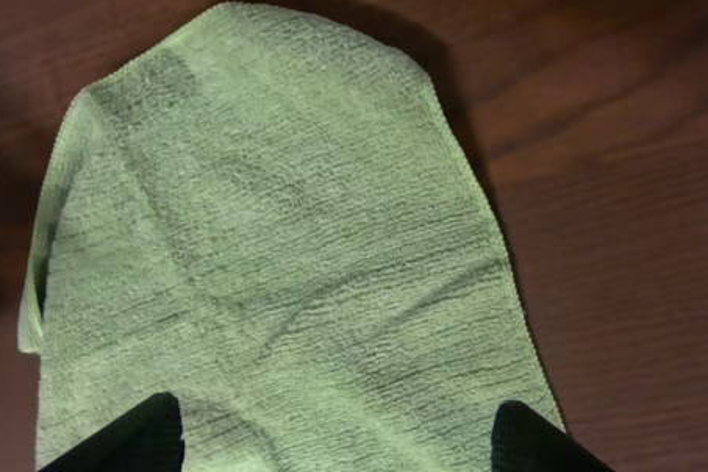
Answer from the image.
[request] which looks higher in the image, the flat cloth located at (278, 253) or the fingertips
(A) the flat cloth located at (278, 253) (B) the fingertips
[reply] A
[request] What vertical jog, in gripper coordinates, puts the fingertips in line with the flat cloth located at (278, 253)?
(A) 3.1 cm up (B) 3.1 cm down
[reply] B
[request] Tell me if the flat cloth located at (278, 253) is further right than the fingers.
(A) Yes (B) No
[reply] B
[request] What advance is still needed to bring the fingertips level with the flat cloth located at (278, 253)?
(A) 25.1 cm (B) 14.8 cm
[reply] B
